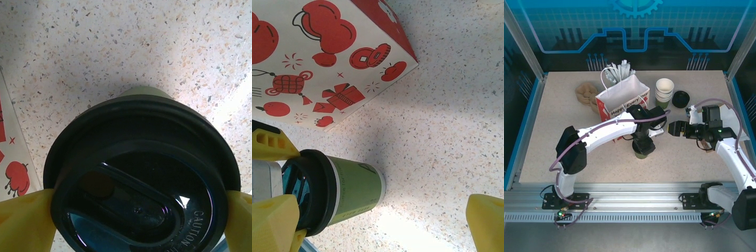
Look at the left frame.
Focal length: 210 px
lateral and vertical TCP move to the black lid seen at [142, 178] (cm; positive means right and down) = [0.1, -2.0]
